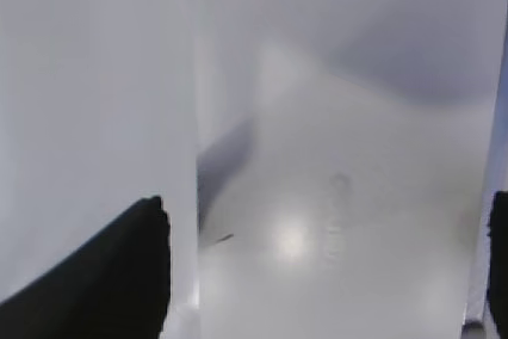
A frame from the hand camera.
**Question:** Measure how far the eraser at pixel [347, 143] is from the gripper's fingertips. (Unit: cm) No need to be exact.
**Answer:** 2

